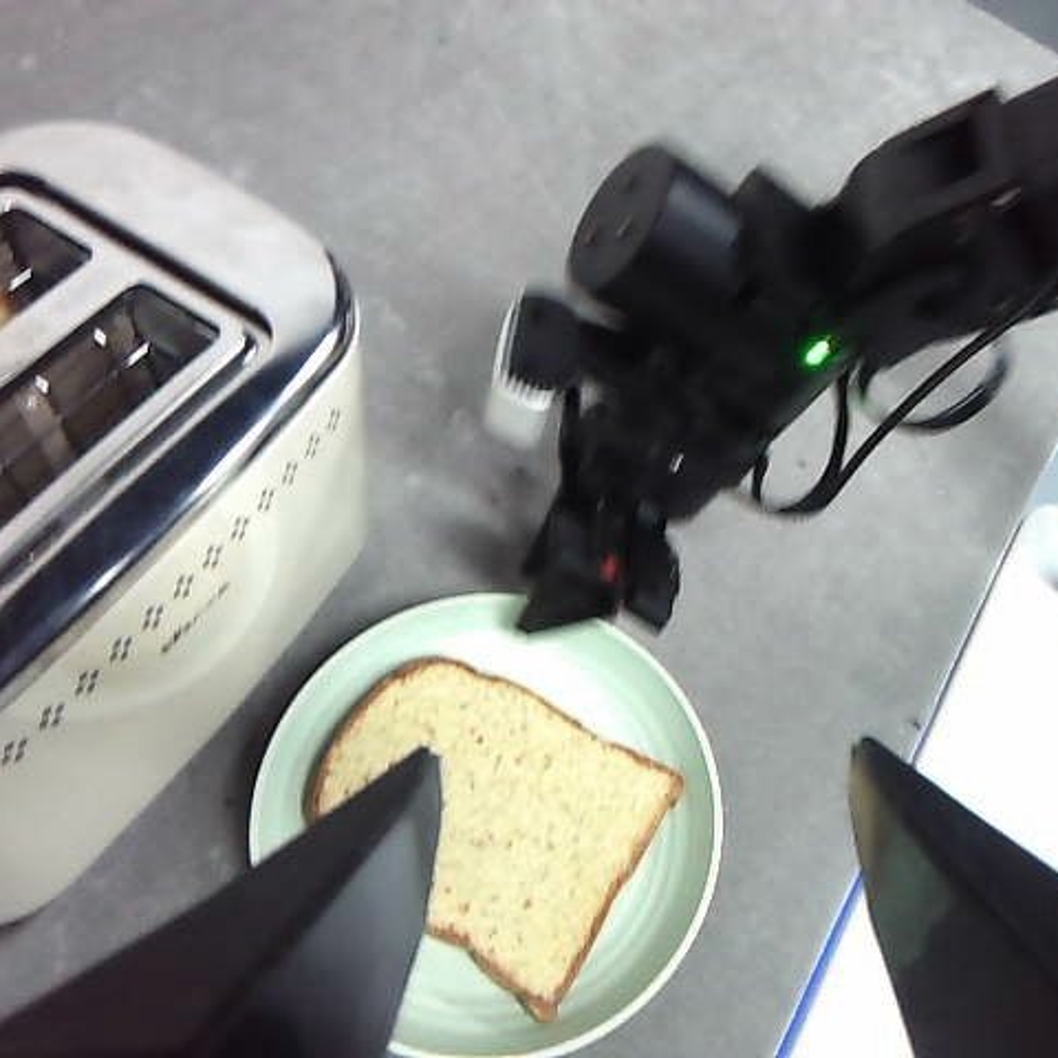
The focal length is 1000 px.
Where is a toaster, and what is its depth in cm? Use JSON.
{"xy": [144, 490], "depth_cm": 30.4}
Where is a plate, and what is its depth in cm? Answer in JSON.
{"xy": [591, 671], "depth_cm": 49.6}
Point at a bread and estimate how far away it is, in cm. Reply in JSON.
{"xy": [552, 810], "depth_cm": 45.3}
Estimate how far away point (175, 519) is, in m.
0.305
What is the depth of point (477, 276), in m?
0.613
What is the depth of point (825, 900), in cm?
47.6
